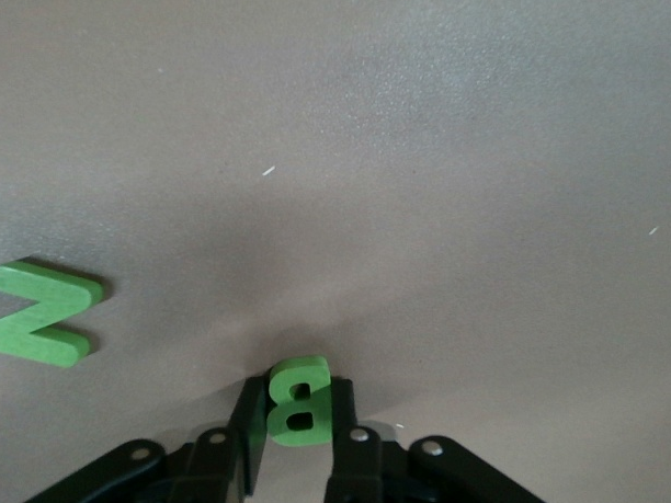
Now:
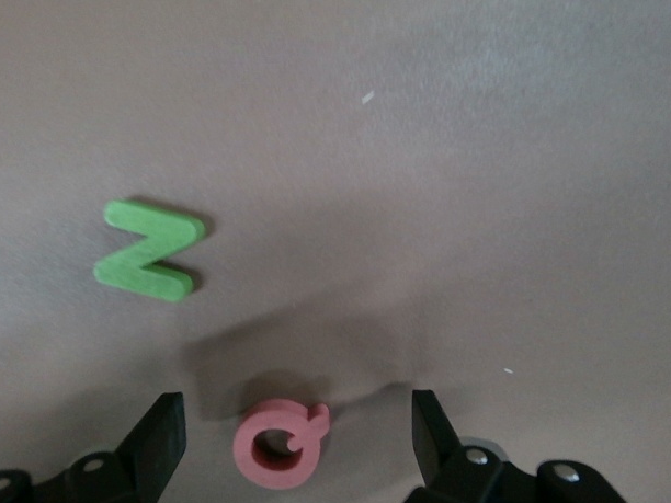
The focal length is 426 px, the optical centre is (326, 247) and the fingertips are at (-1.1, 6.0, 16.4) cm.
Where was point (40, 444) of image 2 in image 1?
out of view
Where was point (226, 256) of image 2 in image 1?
[126, 319]
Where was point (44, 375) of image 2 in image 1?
out of view
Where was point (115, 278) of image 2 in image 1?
[1, 344]
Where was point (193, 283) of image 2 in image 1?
[90, 346]
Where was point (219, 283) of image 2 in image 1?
[118, 345]
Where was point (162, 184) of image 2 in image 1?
[58, 246]
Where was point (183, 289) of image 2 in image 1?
[77, 354]
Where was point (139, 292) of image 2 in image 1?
[28, 357]
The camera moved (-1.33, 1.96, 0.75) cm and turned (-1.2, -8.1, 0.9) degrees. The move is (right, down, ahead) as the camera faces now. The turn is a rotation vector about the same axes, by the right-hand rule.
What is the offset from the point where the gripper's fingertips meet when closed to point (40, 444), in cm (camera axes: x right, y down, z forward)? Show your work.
Match in image 1: out of view, so can't triangulate
Depth by eye ≈ 16.6 cm
Right of the camera ≈ -11.3 cm
Down from the camera ≈ 7.8 cm
Offset = (right, down, depth) − fingertips = (-11.3, 7.8, 16.6) − (-1.1, 6.0, 16.4) = (-10.2, 1.8, 0.2) cm
Is that point where the fingertips would close? no
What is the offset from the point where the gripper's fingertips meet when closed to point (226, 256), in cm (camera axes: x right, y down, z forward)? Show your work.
Match in image 1: (126, 319)
Lens distortion: small
Corrected for the turn = (126, 319) rotated by (1.2, 8.1, -0.9) degrees = (197, 309)
Disparity in y = 309 − 256 = 53 px
Pixels from centre = 309 − 247 = 62 px
Depth = (focal length × move down − pixels from centre × move ahead) ÷ disparity = (426 × 1.96 − 62 × 0.75) ÷ 53 = (834.96 − 46.5) ÷ 53 = 788.46 ÷ 53 = 14.9 cm
Right of the camera = (x − centre x) × depth ÷ focal length = (226 − 326) × 14.9 ÷ 426 = -3.5 cm
Down from the camera = (y − centre y) × depth ÷ focal length = (256 − 247) × 14.9 ÷ 426 = 0.3 cm
Offset = (right, down, depth) − fingertips = (-3.5, 0.3, 14.9) − (-1.1, 6.0, 16.4) = (-2.4, -5.7, -1.5) cm
Is that point where the fingertips would close? no
